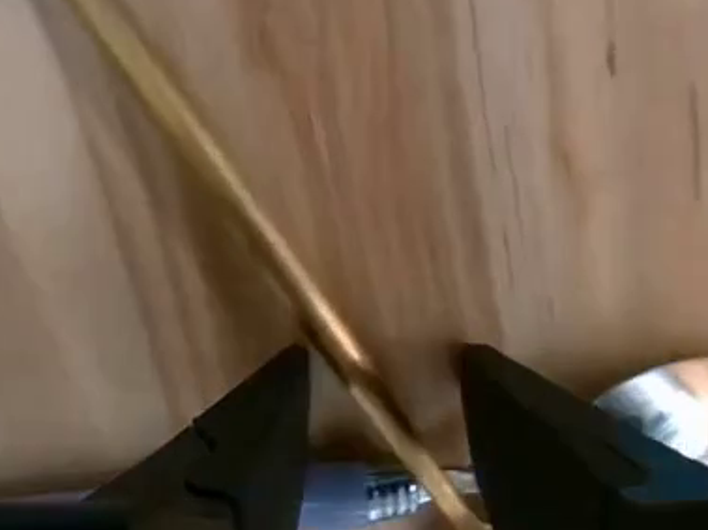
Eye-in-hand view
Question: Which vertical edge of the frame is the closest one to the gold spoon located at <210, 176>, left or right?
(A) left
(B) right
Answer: (A) left

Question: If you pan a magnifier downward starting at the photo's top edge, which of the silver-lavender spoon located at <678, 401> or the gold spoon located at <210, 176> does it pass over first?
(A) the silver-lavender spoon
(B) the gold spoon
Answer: (B) the gold spoon

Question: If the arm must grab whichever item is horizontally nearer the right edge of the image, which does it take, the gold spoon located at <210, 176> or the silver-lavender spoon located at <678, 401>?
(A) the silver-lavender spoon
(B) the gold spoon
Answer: (A) the silver-lavender spoon

